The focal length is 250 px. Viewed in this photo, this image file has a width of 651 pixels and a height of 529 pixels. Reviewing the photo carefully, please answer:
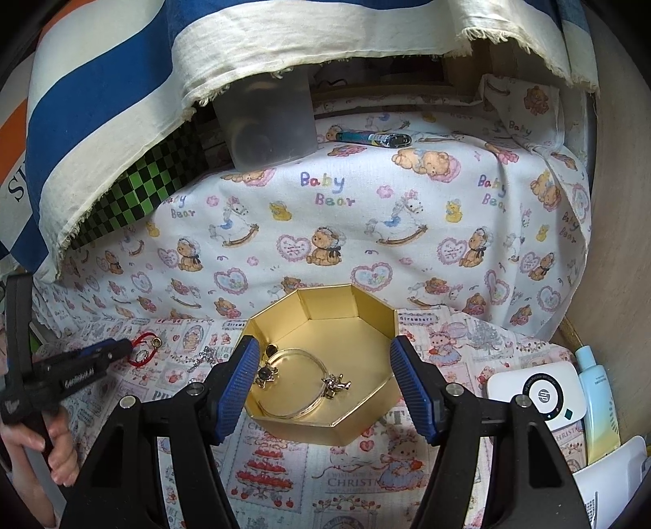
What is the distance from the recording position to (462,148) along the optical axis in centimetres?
14.2

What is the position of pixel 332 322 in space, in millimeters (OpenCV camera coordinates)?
(6, 44, 225)

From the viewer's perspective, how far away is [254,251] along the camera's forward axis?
8.13 inches

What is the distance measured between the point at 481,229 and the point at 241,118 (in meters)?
0.208

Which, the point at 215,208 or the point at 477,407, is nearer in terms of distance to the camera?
the point at 477,407

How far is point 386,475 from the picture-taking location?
109 mm

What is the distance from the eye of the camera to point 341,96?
22.2cm

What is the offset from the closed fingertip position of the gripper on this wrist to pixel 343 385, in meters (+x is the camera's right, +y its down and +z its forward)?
(0.011, 0.042, 0.034)

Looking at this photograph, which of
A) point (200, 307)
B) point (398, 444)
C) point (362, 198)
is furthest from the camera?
point (200, 307)

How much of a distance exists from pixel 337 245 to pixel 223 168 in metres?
0.138

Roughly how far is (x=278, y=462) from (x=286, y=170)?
0.200 m

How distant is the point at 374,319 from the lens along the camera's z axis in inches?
7.84

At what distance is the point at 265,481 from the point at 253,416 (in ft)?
0.175

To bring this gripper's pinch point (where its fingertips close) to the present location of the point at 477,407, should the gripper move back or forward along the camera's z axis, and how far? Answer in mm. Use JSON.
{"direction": "back", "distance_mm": 69}

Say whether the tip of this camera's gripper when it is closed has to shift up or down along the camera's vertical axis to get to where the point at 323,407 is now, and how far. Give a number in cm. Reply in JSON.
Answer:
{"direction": "down", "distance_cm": 5.7}

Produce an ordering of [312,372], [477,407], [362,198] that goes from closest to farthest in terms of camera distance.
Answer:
[477,407]
[362,198]
[312,372]

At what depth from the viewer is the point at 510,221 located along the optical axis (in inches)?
5.84

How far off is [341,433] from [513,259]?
7.04 inches

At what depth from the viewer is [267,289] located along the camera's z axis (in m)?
0.229

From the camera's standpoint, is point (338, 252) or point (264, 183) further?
point (338, 252)

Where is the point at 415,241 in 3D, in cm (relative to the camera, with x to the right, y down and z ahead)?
(6.8, -2.5, 18.0)

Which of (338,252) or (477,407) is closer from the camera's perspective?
(477,407)

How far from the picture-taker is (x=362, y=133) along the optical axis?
180mm

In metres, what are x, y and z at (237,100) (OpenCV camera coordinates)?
(-0.066, -0.129, 0.144)

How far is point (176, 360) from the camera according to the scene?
21.7 centimetres

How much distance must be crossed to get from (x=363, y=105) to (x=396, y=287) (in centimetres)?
19.2

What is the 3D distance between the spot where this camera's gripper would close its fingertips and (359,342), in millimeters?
78
